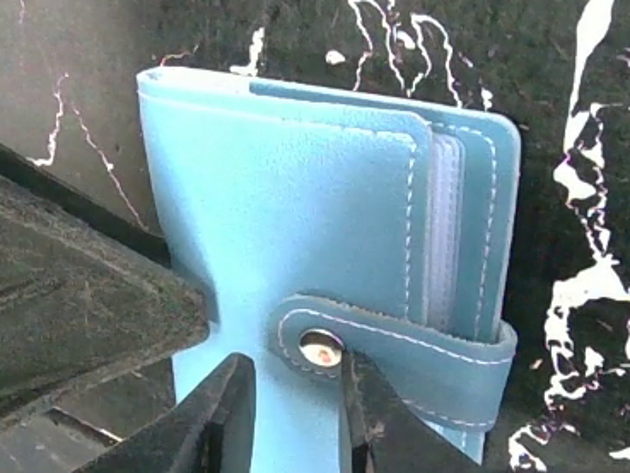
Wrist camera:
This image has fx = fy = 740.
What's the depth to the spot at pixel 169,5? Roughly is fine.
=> 162 mm.
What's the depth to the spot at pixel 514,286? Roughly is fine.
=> 147 mm.
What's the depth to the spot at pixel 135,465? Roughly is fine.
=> 87 mm.
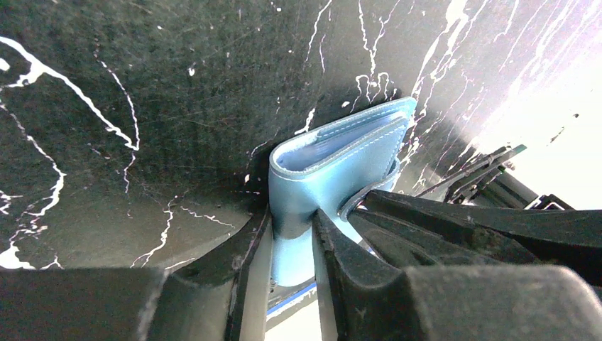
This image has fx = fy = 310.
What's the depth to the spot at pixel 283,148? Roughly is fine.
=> 119 mm.
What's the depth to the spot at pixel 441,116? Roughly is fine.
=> 197 mm.
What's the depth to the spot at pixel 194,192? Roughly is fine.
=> 111 mm.
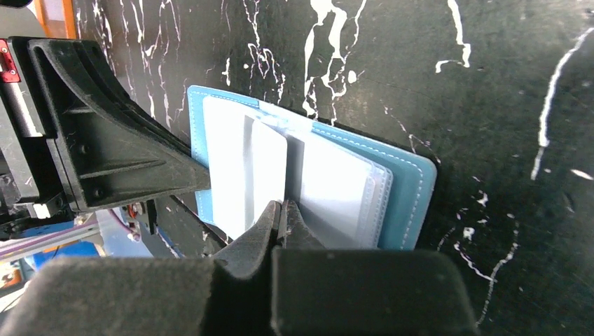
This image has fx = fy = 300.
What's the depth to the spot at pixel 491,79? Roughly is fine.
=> 90 mm.
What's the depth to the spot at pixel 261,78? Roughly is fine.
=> 163 mm.
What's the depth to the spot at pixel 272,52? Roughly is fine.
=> 153 mm.
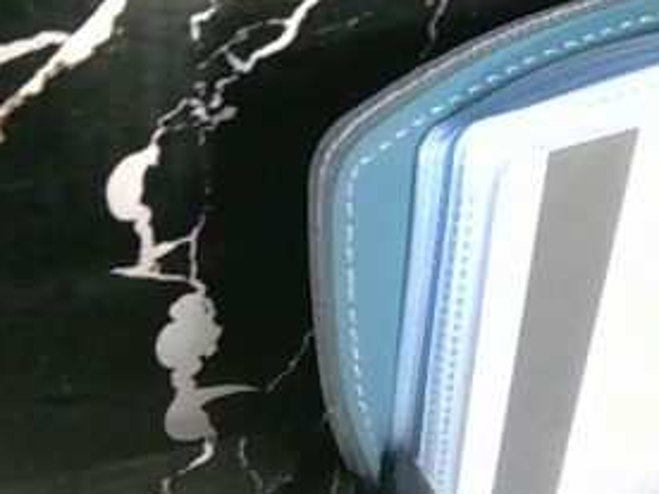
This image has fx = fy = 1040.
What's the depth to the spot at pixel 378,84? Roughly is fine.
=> 120 mm.
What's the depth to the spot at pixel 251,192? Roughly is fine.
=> 123 mm.
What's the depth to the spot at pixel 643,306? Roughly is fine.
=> 139 mm.
